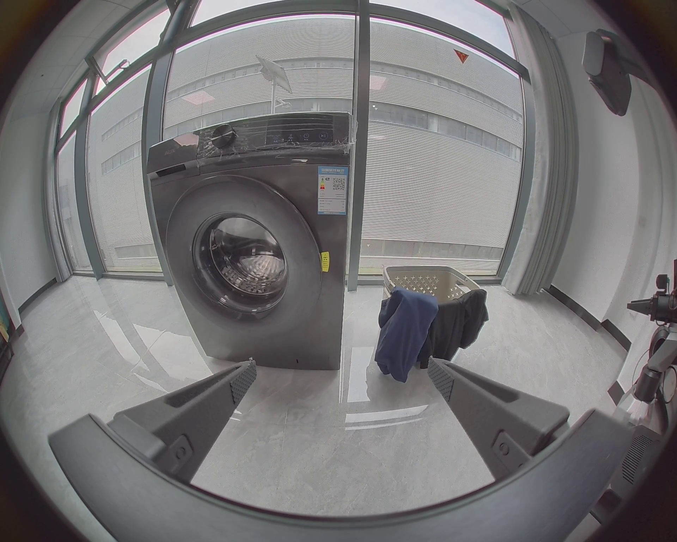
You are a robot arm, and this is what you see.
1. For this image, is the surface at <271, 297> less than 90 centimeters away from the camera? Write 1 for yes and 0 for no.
1
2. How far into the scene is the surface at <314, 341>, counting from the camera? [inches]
approximately 23.4 inches
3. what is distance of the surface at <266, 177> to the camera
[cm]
approximately 37.5 centimeters
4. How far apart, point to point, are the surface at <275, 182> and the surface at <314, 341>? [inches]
approximately 19.4 inches
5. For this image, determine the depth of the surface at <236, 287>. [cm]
approximately 57.5 centimeters
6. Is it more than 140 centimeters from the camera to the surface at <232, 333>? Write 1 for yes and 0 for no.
0
